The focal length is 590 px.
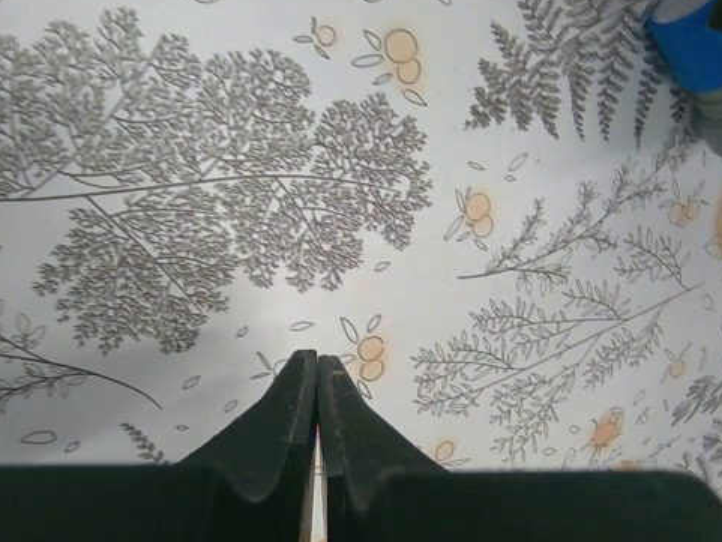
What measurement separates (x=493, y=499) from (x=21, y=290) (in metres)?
0.147

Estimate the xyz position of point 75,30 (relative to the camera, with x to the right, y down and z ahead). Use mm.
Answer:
(-69, -58, 139)

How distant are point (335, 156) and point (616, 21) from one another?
0.119 metres

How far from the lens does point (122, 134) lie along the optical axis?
149 millimetres

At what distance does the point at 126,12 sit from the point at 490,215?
13.1 cm

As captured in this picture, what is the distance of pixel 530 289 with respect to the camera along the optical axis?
0.228 m

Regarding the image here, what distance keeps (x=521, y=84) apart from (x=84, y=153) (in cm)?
14.1

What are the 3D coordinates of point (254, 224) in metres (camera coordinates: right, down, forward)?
(-0.031, -0.013, 0.171)

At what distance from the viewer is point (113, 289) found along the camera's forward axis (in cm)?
15.6

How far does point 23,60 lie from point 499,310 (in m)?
0.170

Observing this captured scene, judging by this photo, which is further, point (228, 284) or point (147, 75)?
point (228, 284)

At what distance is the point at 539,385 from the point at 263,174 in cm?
14.5

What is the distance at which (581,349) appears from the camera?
25.0cm

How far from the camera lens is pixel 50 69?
0.138 metres

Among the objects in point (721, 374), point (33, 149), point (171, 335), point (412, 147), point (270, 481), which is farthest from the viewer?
point (721, 374)

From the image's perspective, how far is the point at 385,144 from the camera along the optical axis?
0.185m

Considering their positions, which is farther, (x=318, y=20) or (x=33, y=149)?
(x=318, y=20)

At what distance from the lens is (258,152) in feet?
0.547

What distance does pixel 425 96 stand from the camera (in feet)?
0.617

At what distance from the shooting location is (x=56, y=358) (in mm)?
153

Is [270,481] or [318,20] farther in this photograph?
[318,20]

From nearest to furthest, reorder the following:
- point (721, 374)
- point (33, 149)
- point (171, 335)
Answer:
point (33, 149), point (171, 335), point (721, 374)

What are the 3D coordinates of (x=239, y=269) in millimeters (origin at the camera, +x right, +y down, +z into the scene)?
(-36, 0, 172)
